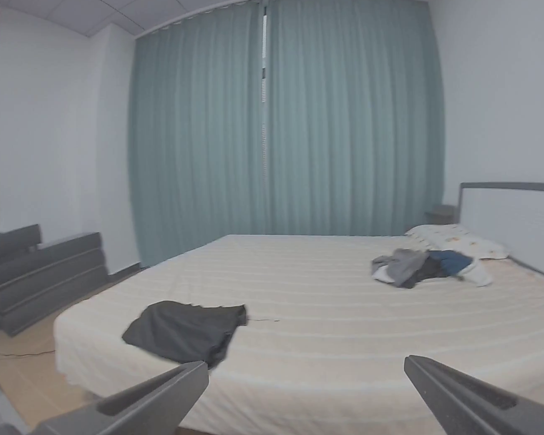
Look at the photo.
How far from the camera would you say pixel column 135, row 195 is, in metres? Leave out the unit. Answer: 2.4
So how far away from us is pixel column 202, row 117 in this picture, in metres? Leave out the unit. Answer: 2.1
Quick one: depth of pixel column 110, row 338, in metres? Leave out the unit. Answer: 0.5
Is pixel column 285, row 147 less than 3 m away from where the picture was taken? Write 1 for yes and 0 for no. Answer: 1
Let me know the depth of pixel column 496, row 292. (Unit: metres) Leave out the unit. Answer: 0.5
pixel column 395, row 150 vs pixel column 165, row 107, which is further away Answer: pixel column 165, row 107
